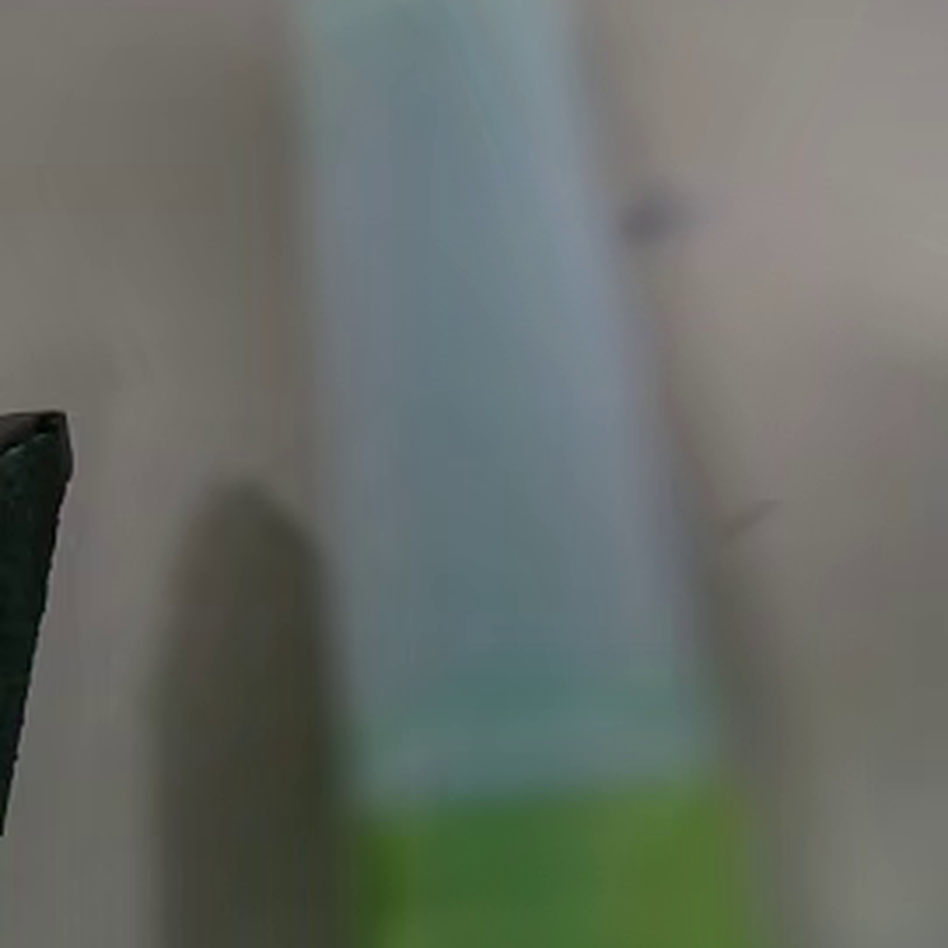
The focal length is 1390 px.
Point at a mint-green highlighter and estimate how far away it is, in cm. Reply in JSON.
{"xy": [554, 858], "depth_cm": 8.6}
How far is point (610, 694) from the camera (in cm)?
9.1
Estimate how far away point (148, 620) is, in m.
0.105
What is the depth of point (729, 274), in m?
0.116
